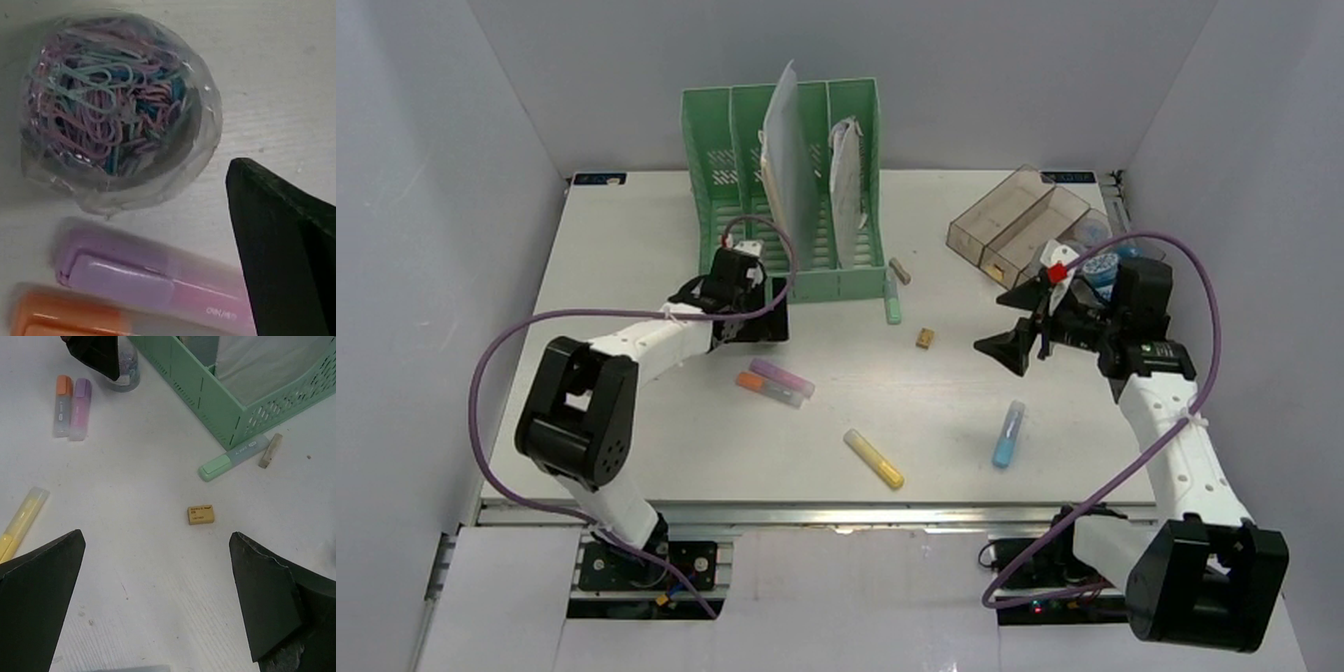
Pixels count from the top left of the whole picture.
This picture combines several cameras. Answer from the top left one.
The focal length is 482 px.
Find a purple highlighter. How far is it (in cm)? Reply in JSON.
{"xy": [152, 276], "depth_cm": 18.2}
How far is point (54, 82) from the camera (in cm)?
13.4
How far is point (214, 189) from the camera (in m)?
0.195
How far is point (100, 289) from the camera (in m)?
0.180
